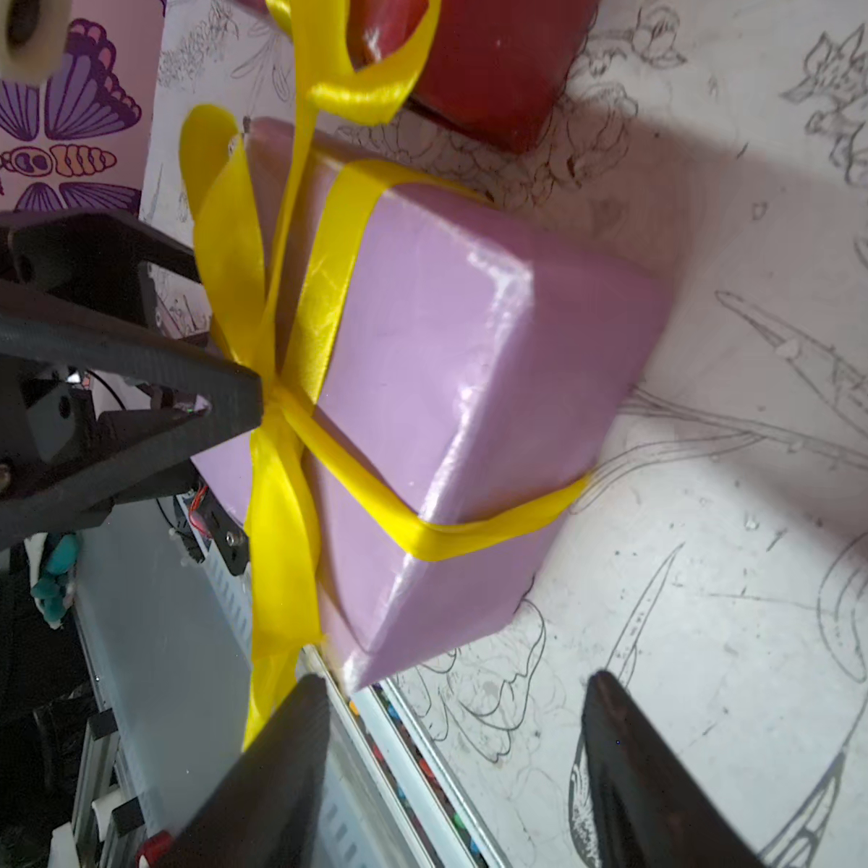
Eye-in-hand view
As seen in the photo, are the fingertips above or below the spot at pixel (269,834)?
Above.
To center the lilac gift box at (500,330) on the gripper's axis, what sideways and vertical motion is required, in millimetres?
9 millimeters to the right, 58 millimeters up.
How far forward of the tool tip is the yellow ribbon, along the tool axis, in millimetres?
75 millimeters.
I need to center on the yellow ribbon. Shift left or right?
Left.
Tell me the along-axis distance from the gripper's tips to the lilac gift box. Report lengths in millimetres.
39 millimeters.
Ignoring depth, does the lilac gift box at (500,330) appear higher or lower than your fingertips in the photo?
Higher.
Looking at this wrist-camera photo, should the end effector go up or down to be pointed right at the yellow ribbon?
Up.
